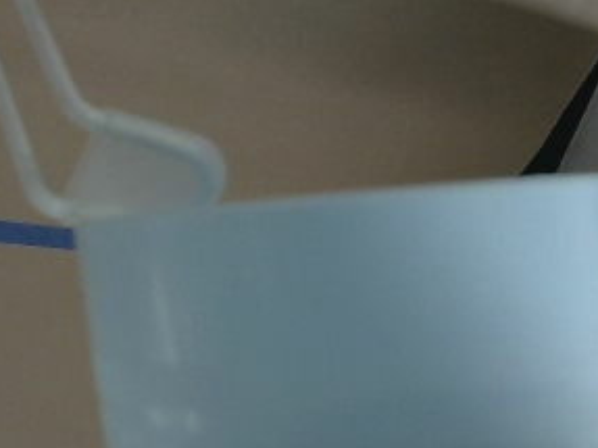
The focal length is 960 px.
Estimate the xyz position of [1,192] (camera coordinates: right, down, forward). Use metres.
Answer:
(-0.104, -0.011, 0.338)

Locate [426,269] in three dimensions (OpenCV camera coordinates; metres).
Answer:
(0.013, 0.005, 0.100)

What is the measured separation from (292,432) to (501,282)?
0.088 feet

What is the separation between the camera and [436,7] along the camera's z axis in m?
0.365

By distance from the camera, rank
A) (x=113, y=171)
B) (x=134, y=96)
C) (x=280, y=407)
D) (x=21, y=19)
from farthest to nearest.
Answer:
(x=134, y=96) → (x=21, y=19) → (x=113, y=171) → (x=280, y=407)

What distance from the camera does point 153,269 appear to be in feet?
0.349

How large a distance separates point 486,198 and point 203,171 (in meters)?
0.070

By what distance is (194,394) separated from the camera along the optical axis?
106 mm

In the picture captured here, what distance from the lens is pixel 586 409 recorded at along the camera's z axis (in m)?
0.112

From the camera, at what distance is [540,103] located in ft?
1.396

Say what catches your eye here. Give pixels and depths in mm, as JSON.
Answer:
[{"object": "pale blue translucent plastic cup", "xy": [355, 396], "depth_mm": 101}]

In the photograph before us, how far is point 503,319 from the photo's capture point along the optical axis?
0.104m

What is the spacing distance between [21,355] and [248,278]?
315 mm

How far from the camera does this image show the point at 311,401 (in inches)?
4.00

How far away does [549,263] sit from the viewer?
0.107 m

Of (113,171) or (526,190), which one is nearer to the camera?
(526,190)

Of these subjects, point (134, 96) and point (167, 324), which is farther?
point (134, 96)

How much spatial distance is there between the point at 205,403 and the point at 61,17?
224 millimetres
